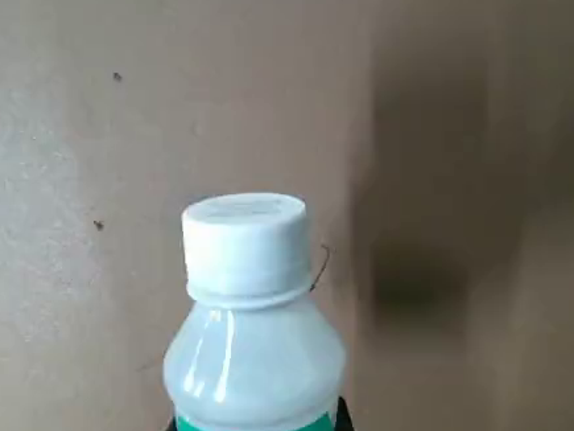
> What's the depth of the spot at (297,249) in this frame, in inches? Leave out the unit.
4.3
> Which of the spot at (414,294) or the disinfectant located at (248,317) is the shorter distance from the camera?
disinfectant located at (248,317)
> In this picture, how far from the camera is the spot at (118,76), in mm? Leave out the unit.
171
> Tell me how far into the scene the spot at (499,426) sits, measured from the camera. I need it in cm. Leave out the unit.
20.9
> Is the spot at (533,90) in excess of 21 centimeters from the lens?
no
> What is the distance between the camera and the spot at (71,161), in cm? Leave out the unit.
18.4
